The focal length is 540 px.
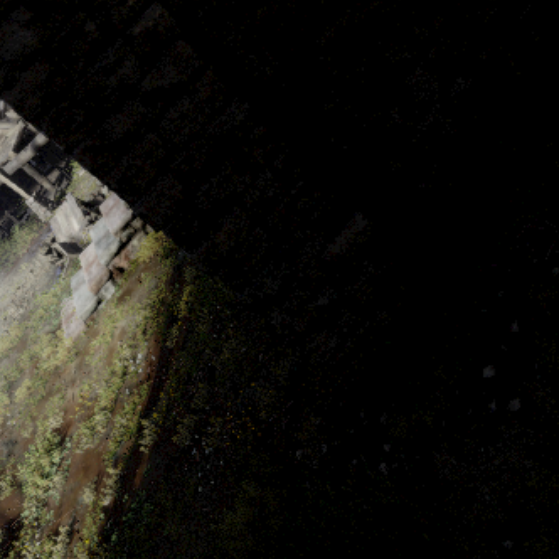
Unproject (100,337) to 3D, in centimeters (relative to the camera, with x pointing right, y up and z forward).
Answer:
(-431, -128, 1290)

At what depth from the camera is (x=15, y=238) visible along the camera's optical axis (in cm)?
2336

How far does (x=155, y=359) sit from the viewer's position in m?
10.6

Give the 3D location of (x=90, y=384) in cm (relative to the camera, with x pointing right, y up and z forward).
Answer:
(-436, -227, 1250)

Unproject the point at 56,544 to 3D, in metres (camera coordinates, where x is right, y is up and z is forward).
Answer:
(-3.94, -4.46, 10.01)

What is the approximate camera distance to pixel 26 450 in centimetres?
1281

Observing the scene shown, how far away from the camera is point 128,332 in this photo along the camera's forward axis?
39.2 ft

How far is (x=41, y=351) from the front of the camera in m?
14.5

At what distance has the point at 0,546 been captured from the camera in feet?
36.9

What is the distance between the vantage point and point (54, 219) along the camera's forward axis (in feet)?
62.2

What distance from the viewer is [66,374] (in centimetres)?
1348

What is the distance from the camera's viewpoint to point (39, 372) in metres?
14.1
